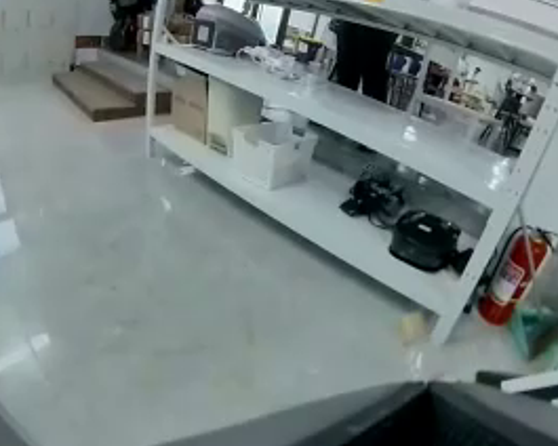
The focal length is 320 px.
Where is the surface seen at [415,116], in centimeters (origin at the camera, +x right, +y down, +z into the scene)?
(60.9, -51.4, 135.4)

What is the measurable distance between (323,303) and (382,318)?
0.736 ft

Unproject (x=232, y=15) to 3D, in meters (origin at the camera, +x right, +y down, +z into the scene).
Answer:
(-0.307, -1.046, 1.571)

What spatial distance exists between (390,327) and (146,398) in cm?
79.5

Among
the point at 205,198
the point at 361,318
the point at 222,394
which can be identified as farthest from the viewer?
the point at 205,198

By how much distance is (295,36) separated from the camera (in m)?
6.306

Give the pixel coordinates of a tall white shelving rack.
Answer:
(432, 89)

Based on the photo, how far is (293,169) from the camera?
147.5cm

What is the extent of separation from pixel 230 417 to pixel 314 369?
0.279 metres

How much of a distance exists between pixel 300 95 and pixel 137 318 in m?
0.922

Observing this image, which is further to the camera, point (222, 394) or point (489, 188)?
point (222, 394)

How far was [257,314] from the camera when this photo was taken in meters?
1.115

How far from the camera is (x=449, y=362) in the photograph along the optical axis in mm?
909

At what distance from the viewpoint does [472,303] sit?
1104mm

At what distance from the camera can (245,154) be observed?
1.437 metres

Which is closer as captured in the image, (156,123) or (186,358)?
(186,358)

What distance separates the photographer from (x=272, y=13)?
592.4 centimetres

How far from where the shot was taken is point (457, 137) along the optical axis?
117.7 cm

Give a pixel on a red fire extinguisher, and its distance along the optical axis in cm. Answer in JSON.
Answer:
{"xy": [510, 278], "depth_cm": 92.1}
